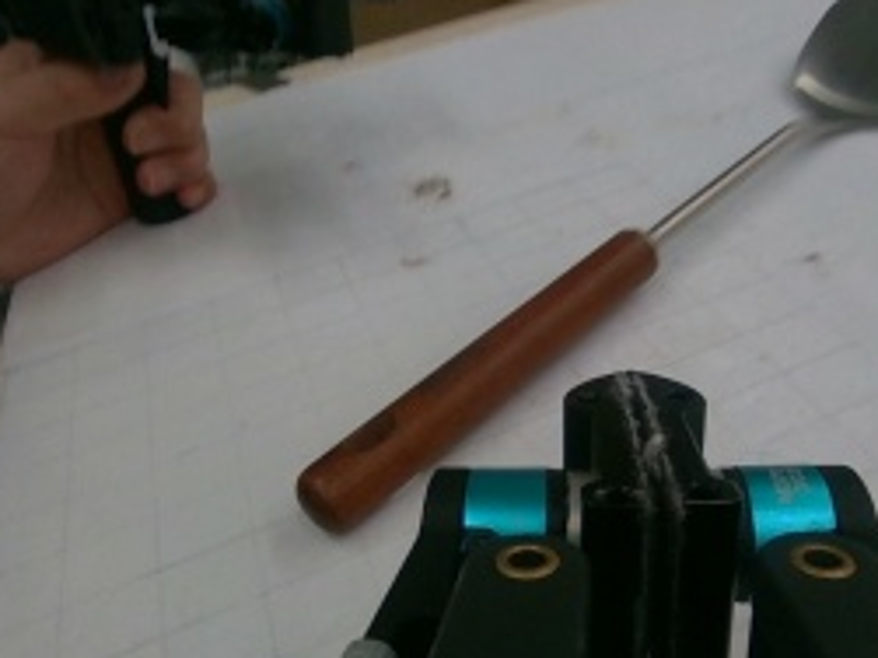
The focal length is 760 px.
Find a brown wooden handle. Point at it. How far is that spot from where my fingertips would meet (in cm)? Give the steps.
Where the fingertips would meet: at (608, 456), depth ~ 11.2 cm
Brown wooden handle: at (404, 439), depth ~ 18.9 cm
Ahead = object depth - fingertip depth = 18.9 - 11.2 = 7.7 cm
Right of the fingertips ~ -4.5 cm
Down from the fingertips ~ 0.0 cm
Straight-line distance = sqrt(ahead**2 + right**2 + down**2) = sqrt(7.7**2 + (-4.5)**2 + 0.0**2) = 8.9 cm
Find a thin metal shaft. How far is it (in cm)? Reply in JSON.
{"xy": [802, 127], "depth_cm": 31.1}
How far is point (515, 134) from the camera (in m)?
0.344
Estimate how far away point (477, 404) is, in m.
0.201
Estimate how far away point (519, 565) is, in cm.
7.3
